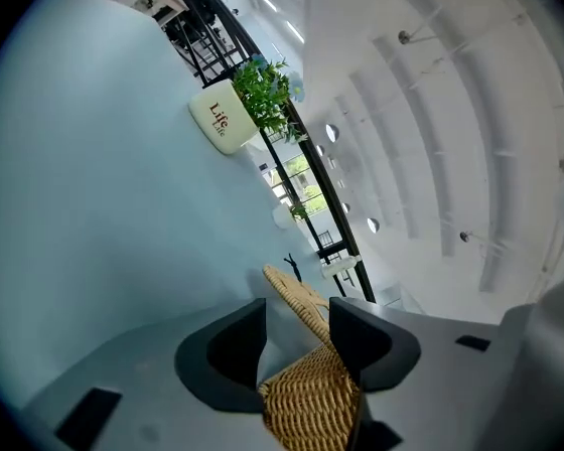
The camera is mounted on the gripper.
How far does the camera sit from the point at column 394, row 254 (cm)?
448.0 centimeters.

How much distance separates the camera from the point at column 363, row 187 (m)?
5.857 meters.

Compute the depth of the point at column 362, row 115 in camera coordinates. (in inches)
144.1 inches.

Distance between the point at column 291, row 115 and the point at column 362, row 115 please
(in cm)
465.5 centimeters.

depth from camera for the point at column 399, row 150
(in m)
3.075 meters.

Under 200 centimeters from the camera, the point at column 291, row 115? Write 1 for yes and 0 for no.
1

